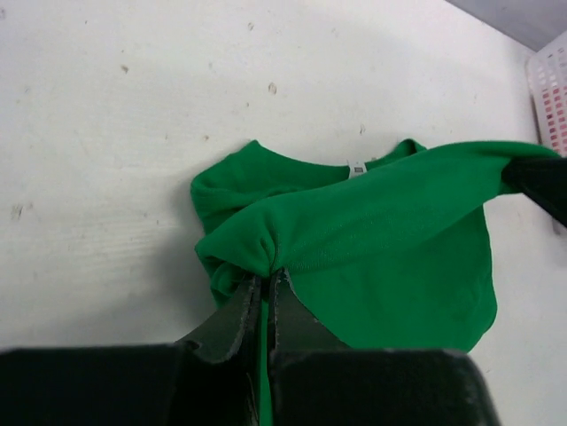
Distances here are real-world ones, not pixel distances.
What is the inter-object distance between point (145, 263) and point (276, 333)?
125mm

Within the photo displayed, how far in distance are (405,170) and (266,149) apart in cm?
9.0

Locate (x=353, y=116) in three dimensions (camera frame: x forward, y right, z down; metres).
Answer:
(0.290, 0.054, -0.083)

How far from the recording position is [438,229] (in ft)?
0.613

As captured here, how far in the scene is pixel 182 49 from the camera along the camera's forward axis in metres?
0.211

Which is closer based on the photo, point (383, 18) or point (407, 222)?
point (407, 222)

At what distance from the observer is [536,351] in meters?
0.417

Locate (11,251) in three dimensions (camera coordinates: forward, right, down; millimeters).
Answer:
(152, -123, 16)

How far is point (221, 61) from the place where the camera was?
0.226 metres

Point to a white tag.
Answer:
[354,169]

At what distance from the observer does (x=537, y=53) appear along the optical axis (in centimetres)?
50.7

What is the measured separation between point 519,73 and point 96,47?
57.0 cm

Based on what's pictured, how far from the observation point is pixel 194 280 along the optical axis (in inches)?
7.70

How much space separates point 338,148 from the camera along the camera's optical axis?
0.275 metres

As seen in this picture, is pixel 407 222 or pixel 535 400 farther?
pixel 535 400

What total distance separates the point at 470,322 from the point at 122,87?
32.1cm

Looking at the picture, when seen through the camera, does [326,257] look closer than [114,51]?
Yes

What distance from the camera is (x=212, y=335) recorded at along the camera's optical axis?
0.263 feet
